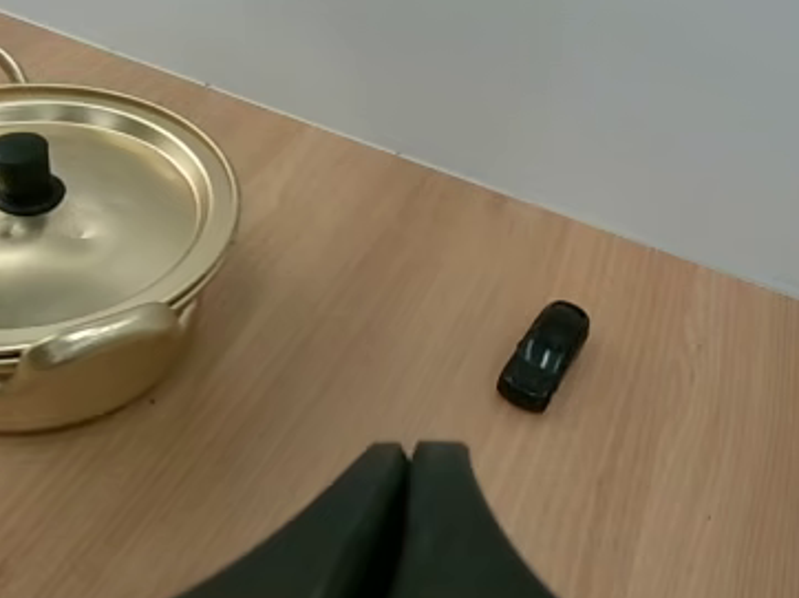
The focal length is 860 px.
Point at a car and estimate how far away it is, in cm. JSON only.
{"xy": [555, 338], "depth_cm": 42.9}
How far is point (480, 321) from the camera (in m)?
0.458
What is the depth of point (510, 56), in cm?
48.8
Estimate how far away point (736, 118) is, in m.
0.470
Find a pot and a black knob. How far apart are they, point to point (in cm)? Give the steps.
Pot: at (14, 239), depth ≈ 33.1 cm
Black knob: at (29, 193), depth ≈ 33.9 cm
Difference across the image ≈ 1.9 cm
Depth difference = 33.9 − 33.1 = 0.8 cm
Straight-line distance = √(difference across the image² + depth difference²) = √(1.9² + 0.8²) = 2.1 cm
